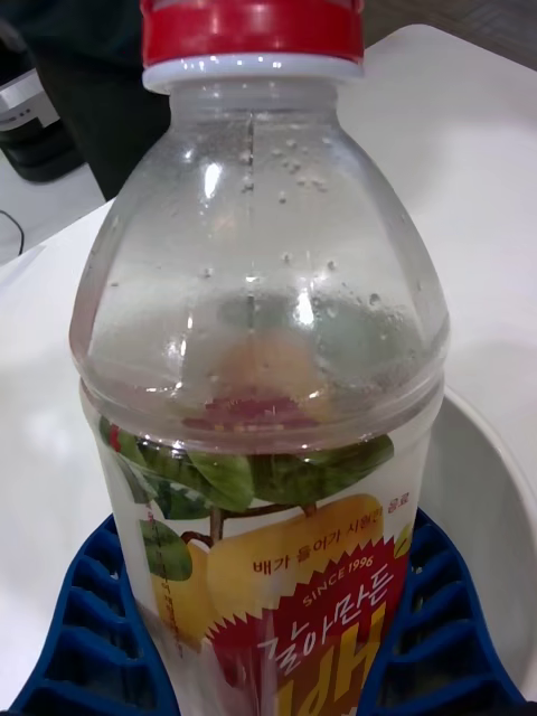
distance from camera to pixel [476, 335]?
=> The depth is 48.8 centimeters.
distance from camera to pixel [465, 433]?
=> The depth is 23.4 centimeters.
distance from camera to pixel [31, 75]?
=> The depth is 172.4 centimeters.
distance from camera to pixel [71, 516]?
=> The depth is 46.6 centimeters.
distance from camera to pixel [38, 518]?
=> The depth is 47.1 centimeters.
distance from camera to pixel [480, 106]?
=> The depth is 65.2 centimeters.
